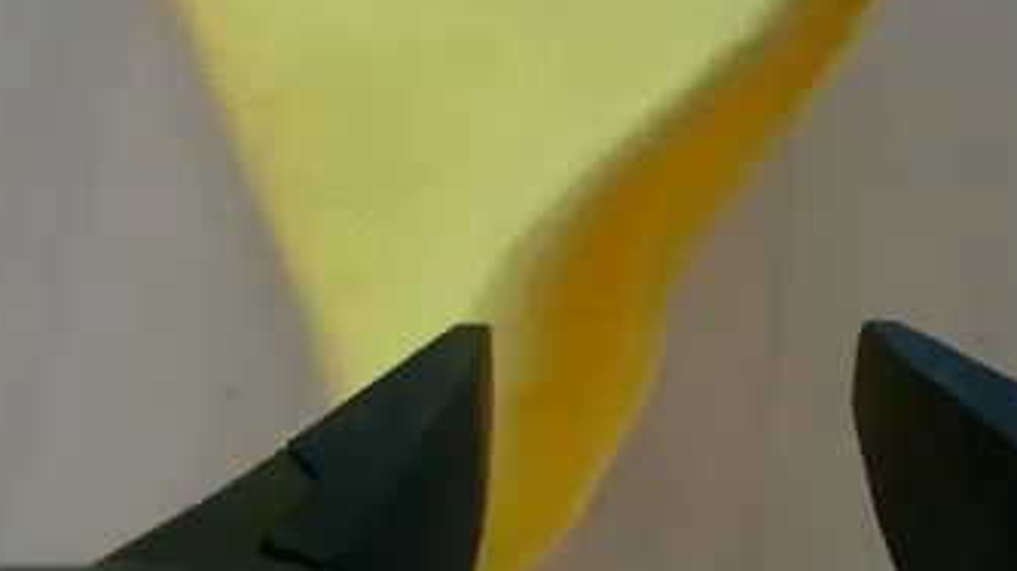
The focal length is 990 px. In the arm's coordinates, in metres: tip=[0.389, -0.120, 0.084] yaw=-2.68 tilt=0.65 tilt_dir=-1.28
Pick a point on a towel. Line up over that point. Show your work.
Towel: at (542, 474)
Where the gripper would land: (571, 435)
Offset right in the image ≈ -0.005 m
Offset up in the image ≈ -0.008 m
Image right, in the arm's axes = (cos(yaw), sin(yaw)) = (cos(-2.68), sin(-2.68)) = (-0.895, -0.445)
Image up, in the arm's axes = (-sin(yaw), cos(yaw)) = (0.445, -0.895)
Move = offset right × image right + offset up × image up = -0.005 × (-0.895, -0.445) + (-0.008) × (0.445, -0.895) = (0.001, 0.009) m
Goal = tip + move = (0.389, -0.120) + (0.001, 0.009) = (0.390, -0.111) m
Distance to move = √(0.001² + 0.009²) = 0.009 m
Lined up to begin with (within 0.02 m)? 0.009 < 0.02, so yes
